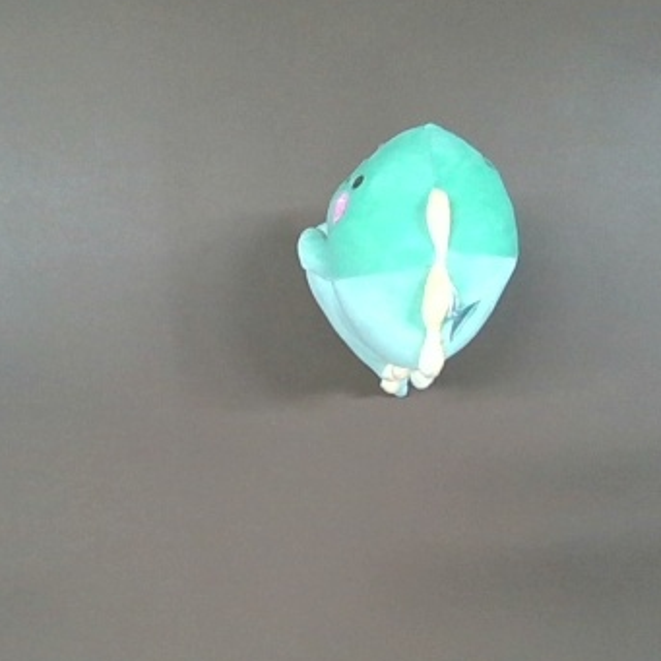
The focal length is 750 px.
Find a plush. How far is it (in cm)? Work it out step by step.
Location: (408, 264)
Endpoints: (343, 182), (484, 323)
Apparent span = √((484 - 343)² + (323 - 182)²) = 199 px
Physical span ≈ 10.9 cm
Distance = focal length · physical span / apparent span = 750 · 10.9 / 199 = 41.1 cm
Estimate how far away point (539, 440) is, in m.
0.574
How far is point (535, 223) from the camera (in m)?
0.545
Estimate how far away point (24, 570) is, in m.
0.602
